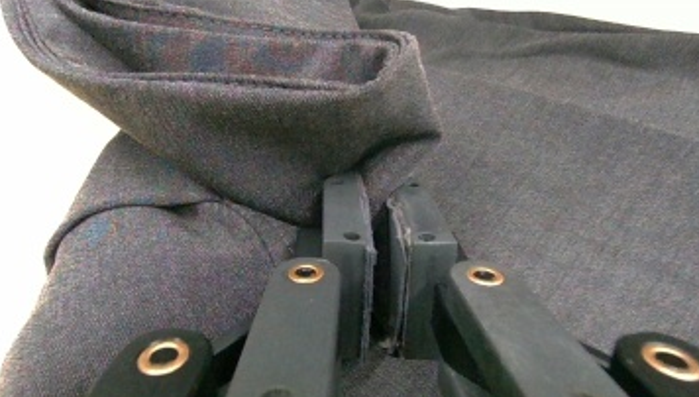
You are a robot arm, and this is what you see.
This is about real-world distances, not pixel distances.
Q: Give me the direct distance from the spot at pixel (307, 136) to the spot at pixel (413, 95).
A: roughly 2.5 centimeters
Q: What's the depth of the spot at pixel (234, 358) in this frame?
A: Somewhere near 6.6 centimeters.
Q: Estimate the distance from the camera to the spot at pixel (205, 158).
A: About 9.7 centimeters from the camera.
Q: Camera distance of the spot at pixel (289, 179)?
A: Around 10.4 centimeters.
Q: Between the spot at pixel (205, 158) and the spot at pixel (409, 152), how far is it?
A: They're about 4.9 centimeters apart.
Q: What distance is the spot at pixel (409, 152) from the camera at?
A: Around 10.5 centimeters.
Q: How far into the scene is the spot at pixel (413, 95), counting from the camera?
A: Looks like 9.4 centimeters.
